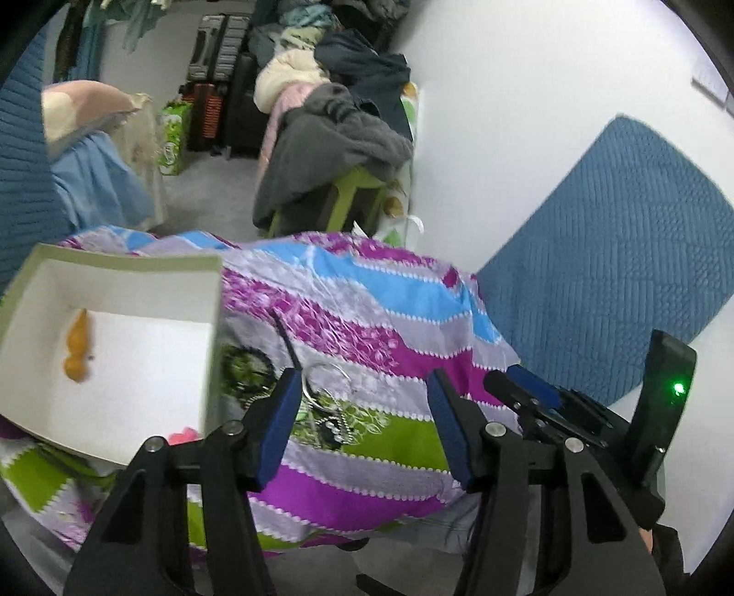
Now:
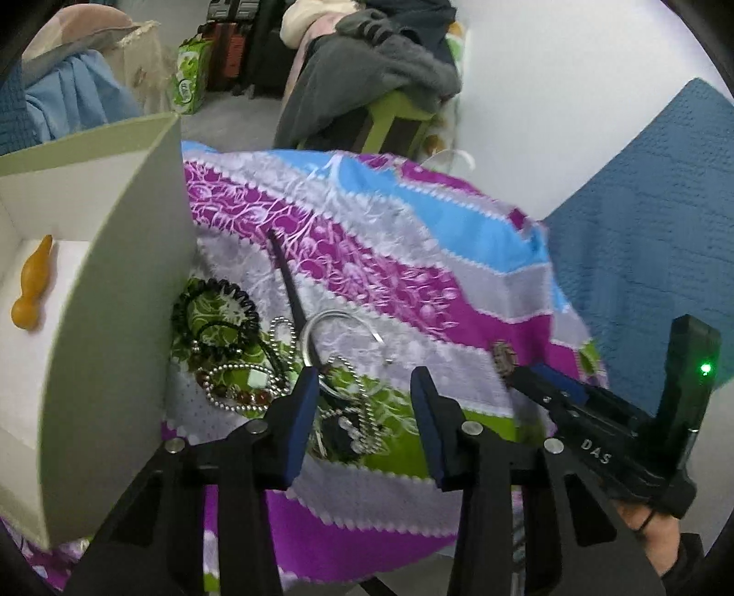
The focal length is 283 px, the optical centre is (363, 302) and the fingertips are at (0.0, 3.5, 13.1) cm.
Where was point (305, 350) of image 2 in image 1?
[303, 386]
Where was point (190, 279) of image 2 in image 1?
[227, 346]
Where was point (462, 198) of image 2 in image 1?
[405, 269]
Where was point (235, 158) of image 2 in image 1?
[241, 258]
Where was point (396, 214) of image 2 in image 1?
[354, 291]
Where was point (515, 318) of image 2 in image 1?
[449, 354]
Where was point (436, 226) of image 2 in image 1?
[384, 295]
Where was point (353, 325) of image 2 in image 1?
[330, 369]
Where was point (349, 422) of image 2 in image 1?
[332, 424]
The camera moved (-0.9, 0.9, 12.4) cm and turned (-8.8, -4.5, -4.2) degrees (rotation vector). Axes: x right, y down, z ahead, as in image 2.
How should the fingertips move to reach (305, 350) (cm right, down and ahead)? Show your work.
Match in image 1: (303, 386)
Lens distortion: too large to triangulate
Depth by eye ≈ 17.2 cm
Right of the camera = (x − centre x) × depth / focal length = (305 − 363) × 17.2 / 283 = -3.5 cm
Down from the camera = (y − centre y) × depth / focal length = (350 − 302) × 17.2 / 283 = 2.9 cm
From the fingertips = (right, down, depth) − fingertips = (-3.5, 2.9, 17.2) − (0.0, 3.5, 13.1) = (-3.5, -0.6, 4.1) cm
If I closed now, would that point be between the fingertips? no
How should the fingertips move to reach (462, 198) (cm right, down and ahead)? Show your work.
Match in image 1: (405, 269)
Lens distortion: too large to triangulate
Depth by eye ≈ 29.8 cm
Right of the camera ≈ 11.4 cm
Down from the camera ≈ -12.1 cm
From the fingertips = (right, down, depth) − fingertips = (11.4, -12.1, 29.8) − (0.0, 3.5, 13.1) = (11.4, -15.6, 16.7) cm
If I closed now, would that point be between the fingertips? no
